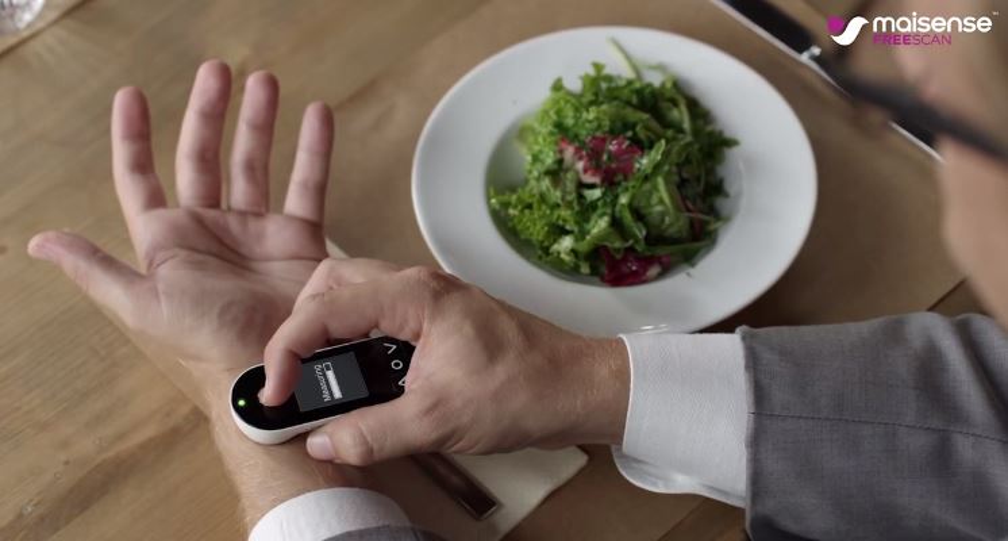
1. Could you figure out which of the white plate and the white shirt cuff near x=687, y=415 is farther away?
The white plate
2. How far from the camera would you say the green salad is?
110.1 cm
3. How far away from the viewer does the spot at x=237, y=43 sit?
117.3 cm
4. depth of the spot at x=46, y=133
113.2 cm
5. Taking depth into account, what's the distance between the spot at x=46, y=133 and the spot at x=718, y=304?
47.9 cm
6. Estimate how far the green salad near x=616, y=179 lies from the white plate near x=496, y=157 in the physical scene.
8.4 cm
